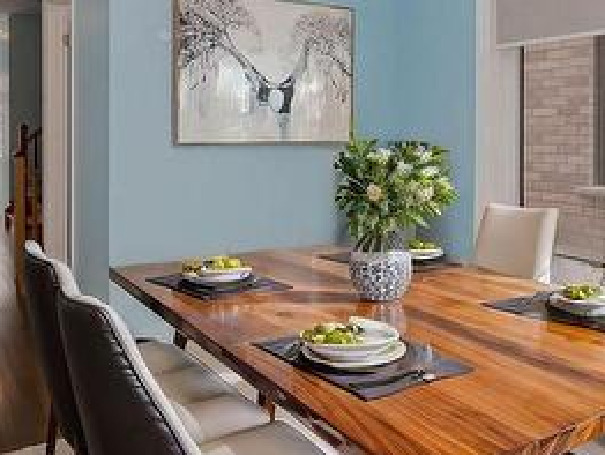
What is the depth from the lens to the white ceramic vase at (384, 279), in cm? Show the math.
Edges: (349, 275), (412, 275)
Physical size across the view ≈ 17.2 cm
Size in pixels = 412 - 349 = 63 px
Focal length ≈ 660 px
Depth = focal length × physical size / size in pixels = 660 × 17.2 / 63 = 180.2 cm
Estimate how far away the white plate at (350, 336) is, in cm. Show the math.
Edges: (303, 349), (397, 330)
Physical size across the view ≈ 18.8 cm
Size in pixels = √((397 - 303)² + (349 - 330)²) = 96 px
Depth = focal length × physical size / size in pixels = 660 × 18.8 / 96 = 129.2 cm
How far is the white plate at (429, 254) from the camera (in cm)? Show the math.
Edges: (411, 255), (444, 253)
Physical size across the view ≈ 12.0 cm
Size in pixels = √((444 - 411)² + (255 - 253)²) = 33 px
Depth = focal length × physical size / size in pixels = 660 × 12.0 / 33 = 240.0 cm
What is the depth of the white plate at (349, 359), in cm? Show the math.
Edges: (302, 355), (406, 350)
Physical size across the view ≈ 20.6 cm
Size in pixels = √((406 - 302)² + (355 - 350)²) = 104 px
Depth = focal length × physical size / size in pixels = 660 × 20.6 / 104 = 130.7 cm
